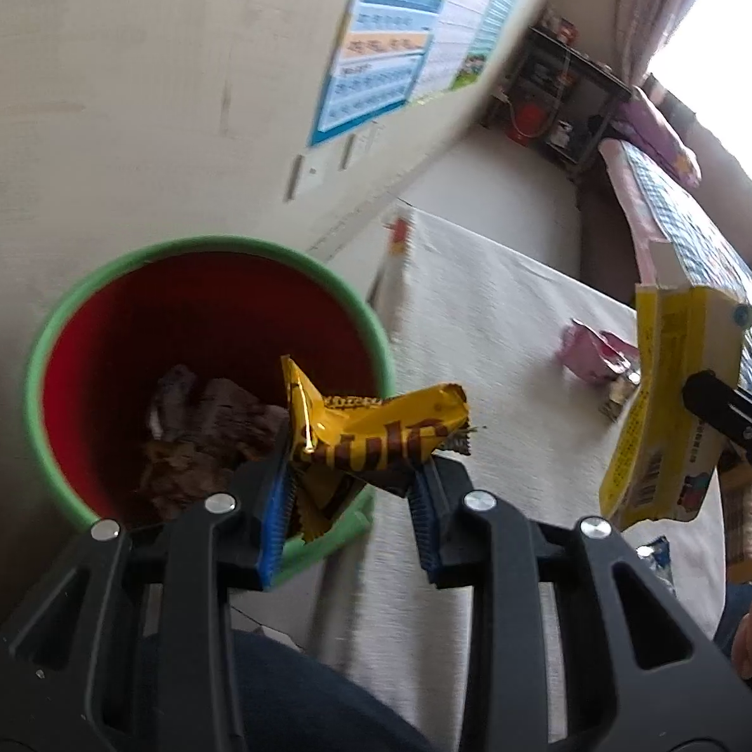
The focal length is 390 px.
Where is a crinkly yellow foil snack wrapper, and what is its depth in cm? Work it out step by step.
Location: (375, 433)
Endpoints: (290, 449), (466, 433)
Span in the image = √((466 − 290)² + (449 − 433)²) = 177 px
Physical span ≈ 4.7 cm
Distance = focal length × physical span / span in the image = 390 × 4.7 / 177 = 10.4 cm
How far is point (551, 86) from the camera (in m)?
1.816
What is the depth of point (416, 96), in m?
0.819
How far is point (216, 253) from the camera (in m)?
0.292
